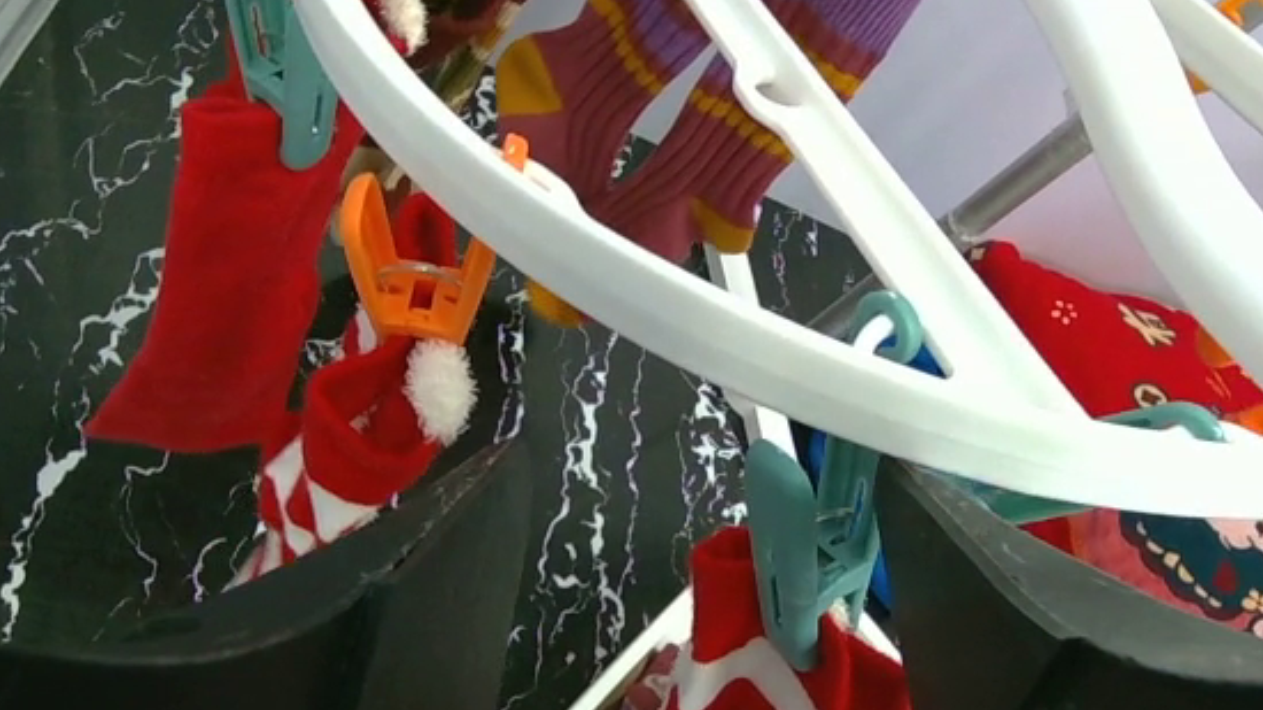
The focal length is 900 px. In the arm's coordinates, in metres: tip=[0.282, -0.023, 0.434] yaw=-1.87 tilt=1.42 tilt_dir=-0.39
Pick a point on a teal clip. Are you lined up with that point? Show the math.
Teal clip: pixel (816, 543)
Spot straight below the gripper: (708, 471)
Gap right in the picture ≈ 0.019 m
Gap up in the picture ≈ -0.010 m
Picture right, in the arm's axes = (cos(yaw), sin(yaw)) = (cos(-1.87), sin(-1.87)) = (-0.295, -0.956)
Picture up, in the arm's axes = (-sin(yaw), cos(yaw)) = (0.956, -0.295)
Move = gap right × picture right + gap up × picture up = 0.019 × (-0.295, -0.956) + (-0.010) × (0.956, -0.295) = (-0.015, -0.015) m
New position = tip + move = (0.282, -0.023) + (-0.015, -0.015) = (0.267, -0.038) m
Distance to move = √((-0.015)² + (-0.015)²) = 0.021 m
Lined up (within 0.02 m)? 0.021 ≥ 0.02, so no
